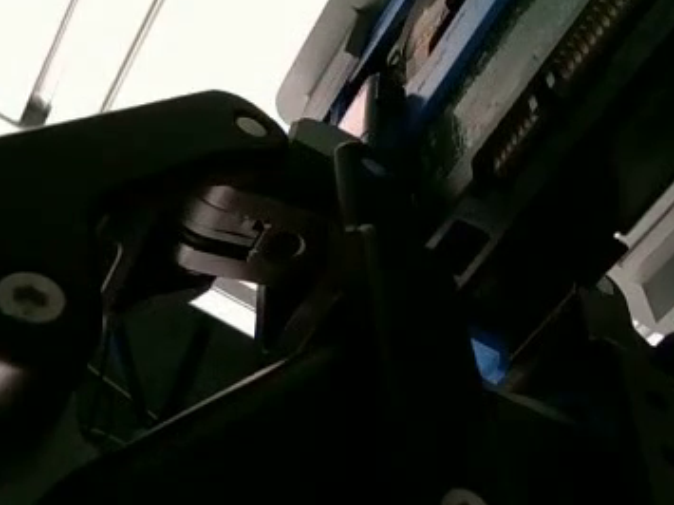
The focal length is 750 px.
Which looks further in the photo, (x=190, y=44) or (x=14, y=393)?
(x=190, y=44)

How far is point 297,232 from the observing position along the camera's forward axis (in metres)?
0.12

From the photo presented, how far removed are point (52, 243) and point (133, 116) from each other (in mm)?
32

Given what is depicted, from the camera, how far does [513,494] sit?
72mm

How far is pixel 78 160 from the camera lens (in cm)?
9.2

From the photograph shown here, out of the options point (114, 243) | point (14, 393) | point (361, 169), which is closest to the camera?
point (14, 393)

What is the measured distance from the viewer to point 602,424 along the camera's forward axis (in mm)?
94

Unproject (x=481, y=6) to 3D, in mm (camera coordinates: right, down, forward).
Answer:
(26, -45, 133)

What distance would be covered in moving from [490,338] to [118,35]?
0.620ft

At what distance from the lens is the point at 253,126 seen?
0.12m

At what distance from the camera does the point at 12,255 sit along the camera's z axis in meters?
0.07

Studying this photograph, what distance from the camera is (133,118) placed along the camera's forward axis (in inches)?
4.13

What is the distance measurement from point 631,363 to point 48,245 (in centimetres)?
7.4

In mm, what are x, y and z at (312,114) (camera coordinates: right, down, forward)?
(-8, -45, 244)

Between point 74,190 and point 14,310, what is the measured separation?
21 millimetres

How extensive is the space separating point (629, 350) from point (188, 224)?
65 mm

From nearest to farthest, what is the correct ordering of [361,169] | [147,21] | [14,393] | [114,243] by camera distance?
1. [14,393]
2. [114,243]
3. [361,169]
4. [147,21]

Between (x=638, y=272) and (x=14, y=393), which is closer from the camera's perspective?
(x=14, y=393)

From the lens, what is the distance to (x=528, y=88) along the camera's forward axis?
0.10 m

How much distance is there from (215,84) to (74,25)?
5.1cm

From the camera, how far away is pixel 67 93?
270mm

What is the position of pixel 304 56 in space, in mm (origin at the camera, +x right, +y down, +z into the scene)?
(-11, -65, 244)
